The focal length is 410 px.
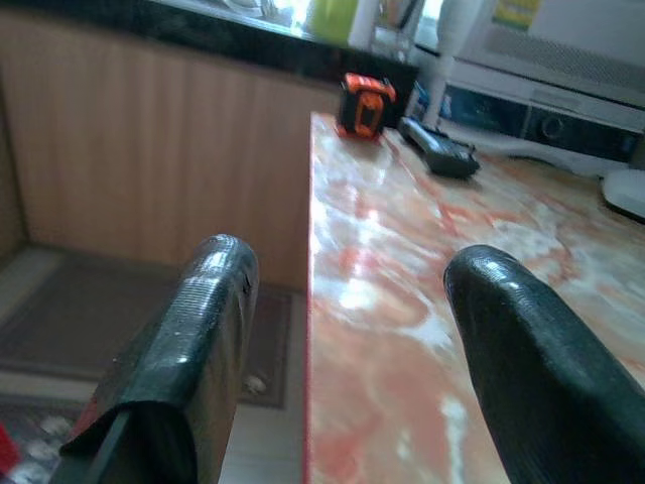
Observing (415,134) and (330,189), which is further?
(415,134)

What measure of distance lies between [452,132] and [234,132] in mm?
519

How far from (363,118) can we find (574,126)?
0.493 metres

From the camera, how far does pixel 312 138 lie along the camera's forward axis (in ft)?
2.105

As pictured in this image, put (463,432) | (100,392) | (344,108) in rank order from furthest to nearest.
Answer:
(344,108) > (463,432) > (100,392)

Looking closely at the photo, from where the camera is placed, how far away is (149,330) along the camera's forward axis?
65 mm

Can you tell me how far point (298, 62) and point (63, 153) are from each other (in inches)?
24.65

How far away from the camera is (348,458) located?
192 millimetres

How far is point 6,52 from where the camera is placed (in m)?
0.895

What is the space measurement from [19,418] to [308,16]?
3.482ft

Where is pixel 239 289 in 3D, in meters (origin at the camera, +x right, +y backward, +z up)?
(-0.018, -0.083, -0.009)

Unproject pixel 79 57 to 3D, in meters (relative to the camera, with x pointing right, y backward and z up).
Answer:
(-0.562, -0.909, 0.422)

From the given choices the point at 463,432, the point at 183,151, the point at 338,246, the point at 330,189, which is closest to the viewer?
the point at 463,432

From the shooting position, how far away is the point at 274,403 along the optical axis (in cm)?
96.0

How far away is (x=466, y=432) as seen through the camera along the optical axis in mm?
220

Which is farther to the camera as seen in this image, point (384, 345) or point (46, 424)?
point (46, 424)

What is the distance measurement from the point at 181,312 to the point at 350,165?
51.6cm

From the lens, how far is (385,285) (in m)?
0.328

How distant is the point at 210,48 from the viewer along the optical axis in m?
0.902

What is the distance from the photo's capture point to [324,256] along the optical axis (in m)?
0.346

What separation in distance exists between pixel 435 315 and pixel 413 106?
722mm

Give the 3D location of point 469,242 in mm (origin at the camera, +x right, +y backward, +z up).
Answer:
(148, -428, 2)

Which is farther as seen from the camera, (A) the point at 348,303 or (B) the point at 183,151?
(B) the point at 183,151
